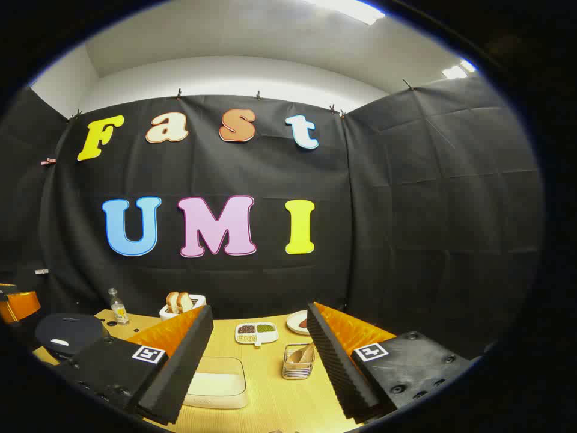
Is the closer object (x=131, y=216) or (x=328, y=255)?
(x=131, y=216)

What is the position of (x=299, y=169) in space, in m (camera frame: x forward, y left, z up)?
(1.097, -0.070, 0.311)

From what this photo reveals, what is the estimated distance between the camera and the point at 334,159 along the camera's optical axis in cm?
127.4

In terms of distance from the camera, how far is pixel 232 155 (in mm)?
905

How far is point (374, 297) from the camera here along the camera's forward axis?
0.937m

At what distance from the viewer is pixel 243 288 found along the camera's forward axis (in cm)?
84.9

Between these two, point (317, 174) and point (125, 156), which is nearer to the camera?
point (125, 156)

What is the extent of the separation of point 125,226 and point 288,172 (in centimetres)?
90.0

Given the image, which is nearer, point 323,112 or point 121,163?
point 121,163

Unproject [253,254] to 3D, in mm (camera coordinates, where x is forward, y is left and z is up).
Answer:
(895, 165, -208)

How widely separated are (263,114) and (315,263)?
1057 mm

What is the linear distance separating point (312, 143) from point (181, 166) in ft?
2.699

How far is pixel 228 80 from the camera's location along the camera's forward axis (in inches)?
39.74

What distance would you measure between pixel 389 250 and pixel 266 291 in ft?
2.328

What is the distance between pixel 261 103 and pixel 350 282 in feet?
4.636

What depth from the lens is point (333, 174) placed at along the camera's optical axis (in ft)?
4.050

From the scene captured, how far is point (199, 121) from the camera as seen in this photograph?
2.760 feet

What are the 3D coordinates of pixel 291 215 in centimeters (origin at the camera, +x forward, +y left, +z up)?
(101.7, -1.8, 0.5)

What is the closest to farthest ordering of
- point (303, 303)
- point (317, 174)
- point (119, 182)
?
point (119, 182) < point (303, 303) < point (317, 174)

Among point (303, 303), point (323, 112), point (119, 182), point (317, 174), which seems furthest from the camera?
point (323, 112)

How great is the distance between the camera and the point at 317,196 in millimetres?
1128

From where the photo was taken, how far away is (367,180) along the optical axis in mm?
1188

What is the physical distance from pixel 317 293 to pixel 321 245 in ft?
1.060
